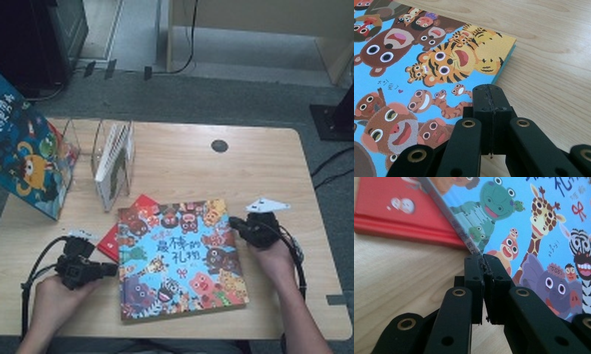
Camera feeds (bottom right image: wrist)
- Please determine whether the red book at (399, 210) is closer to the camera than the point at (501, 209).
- Yes
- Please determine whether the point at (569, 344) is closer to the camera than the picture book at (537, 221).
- Yes
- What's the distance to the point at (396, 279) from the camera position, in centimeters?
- 9.9 centimeters
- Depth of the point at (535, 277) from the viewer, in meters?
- 0.135 meters
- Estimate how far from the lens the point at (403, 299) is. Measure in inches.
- 3.9 inches
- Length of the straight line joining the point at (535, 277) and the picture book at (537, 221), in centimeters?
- 5.5 centimeters
